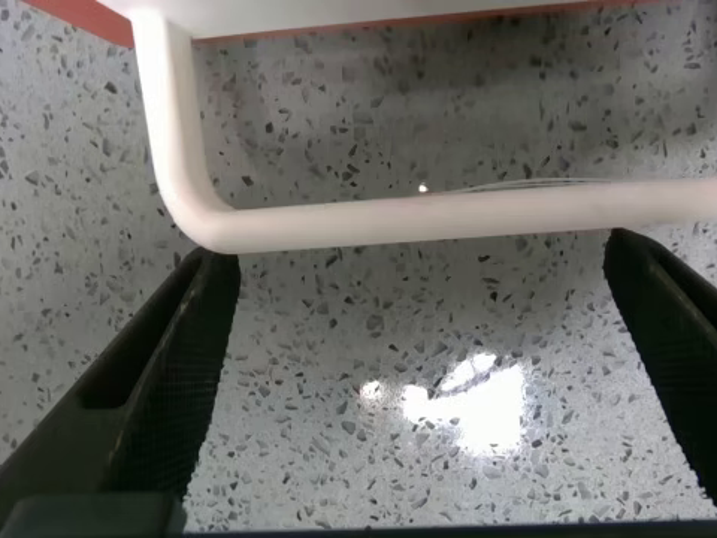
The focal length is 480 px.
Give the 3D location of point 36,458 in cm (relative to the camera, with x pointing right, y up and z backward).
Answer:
(-4.3, -2.5, -6.6)

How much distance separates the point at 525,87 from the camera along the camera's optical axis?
0.137 metres

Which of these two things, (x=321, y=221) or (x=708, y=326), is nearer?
(x=708, y=326)

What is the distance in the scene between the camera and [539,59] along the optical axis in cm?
13.6

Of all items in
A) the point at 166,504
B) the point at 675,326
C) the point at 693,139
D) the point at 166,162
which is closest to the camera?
the point at 166,504

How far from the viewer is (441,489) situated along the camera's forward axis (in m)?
0.160

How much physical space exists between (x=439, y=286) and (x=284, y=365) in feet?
0.184

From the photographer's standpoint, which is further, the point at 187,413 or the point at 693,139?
the point at 693,139

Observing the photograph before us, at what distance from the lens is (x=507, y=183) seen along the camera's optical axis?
5.59 inches

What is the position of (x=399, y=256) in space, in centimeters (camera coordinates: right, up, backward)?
(1.3, 0.4, -14.9)

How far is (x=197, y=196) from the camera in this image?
0.109m

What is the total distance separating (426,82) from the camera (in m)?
0.140

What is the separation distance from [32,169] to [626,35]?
0.184m

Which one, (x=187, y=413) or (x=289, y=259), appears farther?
(x=289, y=259)

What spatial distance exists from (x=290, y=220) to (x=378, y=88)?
6.1 centimetres

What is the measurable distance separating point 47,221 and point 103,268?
0.023 m

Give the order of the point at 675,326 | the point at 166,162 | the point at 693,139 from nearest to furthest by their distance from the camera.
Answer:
1. the point at 675,326
2. the point at 166,162
3. the point at 693,139

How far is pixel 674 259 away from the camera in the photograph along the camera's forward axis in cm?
9.6

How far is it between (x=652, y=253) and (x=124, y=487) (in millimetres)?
104

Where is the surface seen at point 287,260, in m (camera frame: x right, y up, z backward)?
(-0.022, 0.003, -0.153)

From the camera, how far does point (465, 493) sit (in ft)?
0.522

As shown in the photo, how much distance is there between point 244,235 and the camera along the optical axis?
0.344 feet

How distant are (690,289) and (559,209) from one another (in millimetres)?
29
